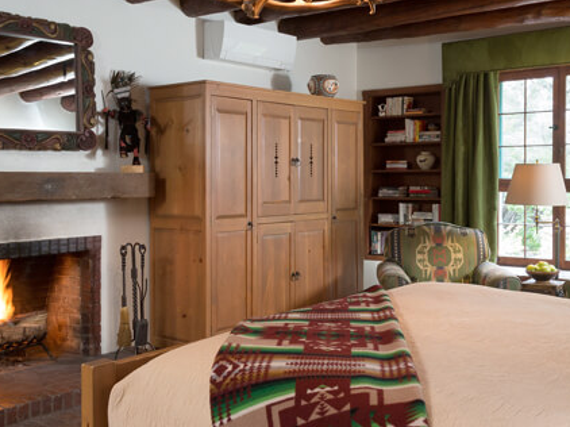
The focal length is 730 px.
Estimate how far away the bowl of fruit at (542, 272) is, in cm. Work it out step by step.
Edges: (525, 271), (558, 270)
Physical size ≈ 21.4 cm
Apparent size = √((558 - 525)² + (271 - 270)²) = 33 px
Depth = focal length × physical size / apparent size = 730 × 21.4 / 33 = 473.4 cm
